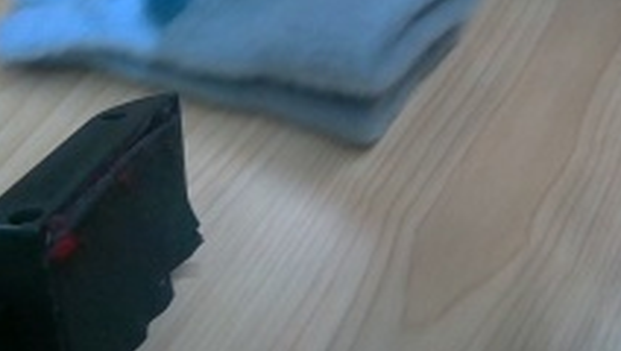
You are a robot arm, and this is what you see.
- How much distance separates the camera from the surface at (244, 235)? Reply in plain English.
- 14.8 centimetres or so.
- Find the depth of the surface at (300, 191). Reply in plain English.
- 15.3 centimetres, roughly.
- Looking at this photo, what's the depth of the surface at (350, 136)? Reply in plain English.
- That's 15.6 centimetres.
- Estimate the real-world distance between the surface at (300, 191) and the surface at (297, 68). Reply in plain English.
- Around 2.9 centimetres.
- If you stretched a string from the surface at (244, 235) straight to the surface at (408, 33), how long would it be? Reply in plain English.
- 5.9 centimetres or so.
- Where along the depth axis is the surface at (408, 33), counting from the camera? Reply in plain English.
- The camera is 14.2 centimetres from the surface at (408, 33).
